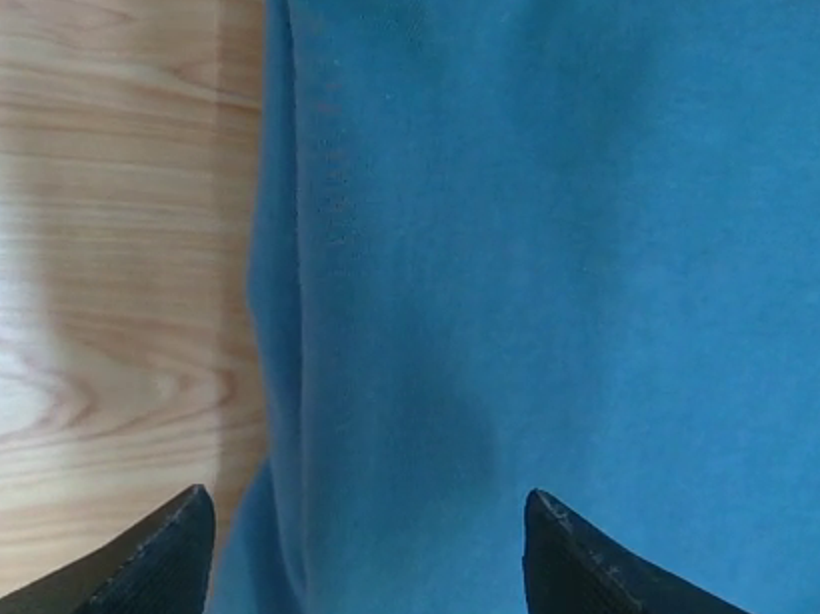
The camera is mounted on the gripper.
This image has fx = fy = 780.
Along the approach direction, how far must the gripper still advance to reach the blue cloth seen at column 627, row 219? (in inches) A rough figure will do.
2in
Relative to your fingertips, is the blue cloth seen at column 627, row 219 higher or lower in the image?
Higher
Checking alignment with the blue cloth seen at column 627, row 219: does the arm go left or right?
Right
